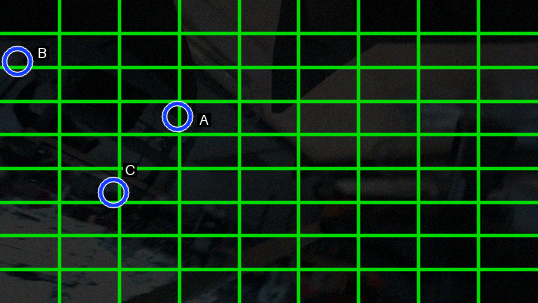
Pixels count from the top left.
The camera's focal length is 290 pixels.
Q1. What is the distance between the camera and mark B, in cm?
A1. 260

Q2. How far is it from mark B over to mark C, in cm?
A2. 148

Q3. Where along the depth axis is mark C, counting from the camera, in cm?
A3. 294

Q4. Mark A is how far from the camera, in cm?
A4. 299

